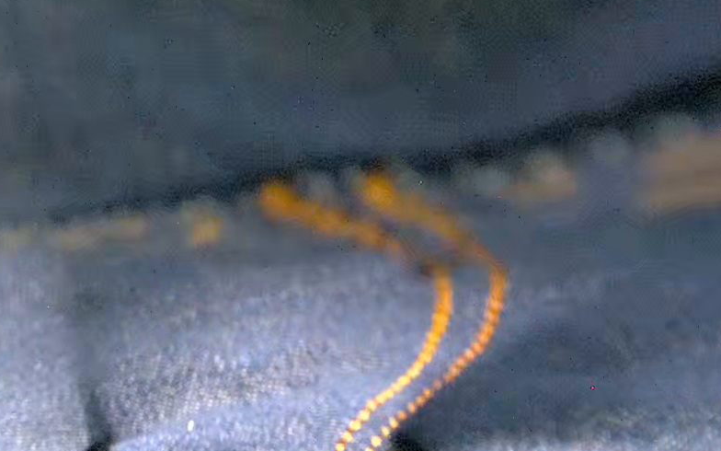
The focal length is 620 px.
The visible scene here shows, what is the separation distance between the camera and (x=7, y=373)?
0.104m

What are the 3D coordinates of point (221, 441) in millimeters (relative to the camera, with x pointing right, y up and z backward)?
(-23, -33, -105)

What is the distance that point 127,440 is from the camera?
109 mm

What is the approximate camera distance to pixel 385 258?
7.8 centimetres

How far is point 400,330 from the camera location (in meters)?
0.086

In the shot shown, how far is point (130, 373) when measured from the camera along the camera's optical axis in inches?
3.89

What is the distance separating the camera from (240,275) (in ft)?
0.271

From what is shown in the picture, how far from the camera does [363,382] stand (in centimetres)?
9.3

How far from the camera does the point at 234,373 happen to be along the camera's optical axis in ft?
0.310

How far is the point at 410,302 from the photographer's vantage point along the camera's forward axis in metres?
0.082
